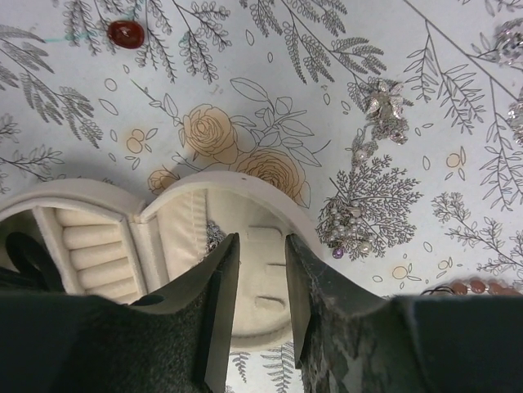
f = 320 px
Give your best guess for how wide the reddish bead at <126, 33> is.
Probably around 1.2 cm.
Give the depth of the cream round jewelry box relative to the camera.
About 17.6 cm.
